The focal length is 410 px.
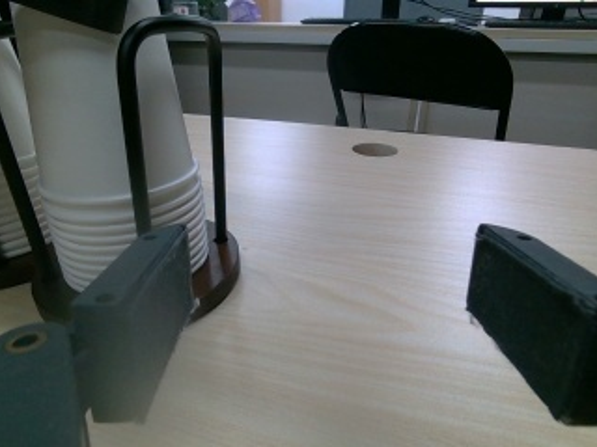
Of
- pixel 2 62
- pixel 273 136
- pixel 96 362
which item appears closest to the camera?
pixel 96 362

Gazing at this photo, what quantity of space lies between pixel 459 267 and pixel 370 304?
6.8 cm

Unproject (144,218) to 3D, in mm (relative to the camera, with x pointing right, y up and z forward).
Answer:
(-64, 2, 168)

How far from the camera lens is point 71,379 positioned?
0.187ft

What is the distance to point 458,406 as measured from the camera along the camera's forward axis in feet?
0.51

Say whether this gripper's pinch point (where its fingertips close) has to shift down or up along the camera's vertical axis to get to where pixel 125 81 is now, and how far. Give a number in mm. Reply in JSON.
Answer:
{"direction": "up", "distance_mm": 58}

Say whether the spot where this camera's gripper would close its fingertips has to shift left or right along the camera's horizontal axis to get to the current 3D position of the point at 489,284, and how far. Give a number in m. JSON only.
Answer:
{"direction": "right", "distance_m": 0.028}

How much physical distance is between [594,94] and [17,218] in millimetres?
1604

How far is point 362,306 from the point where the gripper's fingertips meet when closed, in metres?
0.11

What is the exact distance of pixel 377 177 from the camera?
1.209 feet

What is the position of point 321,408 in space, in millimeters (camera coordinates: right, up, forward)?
(9, -71, 155)

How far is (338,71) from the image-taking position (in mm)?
1028

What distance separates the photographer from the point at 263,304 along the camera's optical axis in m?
0.21

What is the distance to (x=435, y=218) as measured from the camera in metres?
0.30

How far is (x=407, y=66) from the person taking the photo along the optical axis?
0.92 m

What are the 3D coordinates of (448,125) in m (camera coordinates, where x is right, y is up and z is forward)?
(0.557, 0.364, 1.505)

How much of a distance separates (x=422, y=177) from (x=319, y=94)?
1277mm

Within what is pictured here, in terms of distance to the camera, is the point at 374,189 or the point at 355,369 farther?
the point at 374,189

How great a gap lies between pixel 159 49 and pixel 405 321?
16.7 cm

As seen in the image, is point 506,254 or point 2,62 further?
point 2,62

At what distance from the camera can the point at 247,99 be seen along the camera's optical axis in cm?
169.1

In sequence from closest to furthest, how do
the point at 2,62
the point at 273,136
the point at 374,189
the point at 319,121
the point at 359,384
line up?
the point at 359,384 → the point at 2,62 → the point at 374,189 → the point at 273,136 → the point at 319,121

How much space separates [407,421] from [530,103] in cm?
151.7

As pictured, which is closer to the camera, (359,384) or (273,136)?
(359,384)

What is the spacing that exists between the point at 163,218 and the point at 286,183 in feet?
0.59

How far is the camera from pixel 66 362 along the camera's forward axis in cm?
6.0

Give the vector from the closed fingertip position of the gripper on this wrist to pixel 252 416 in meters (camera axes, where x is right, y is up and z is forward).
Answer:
(-0.025, -0.066, 0.039)
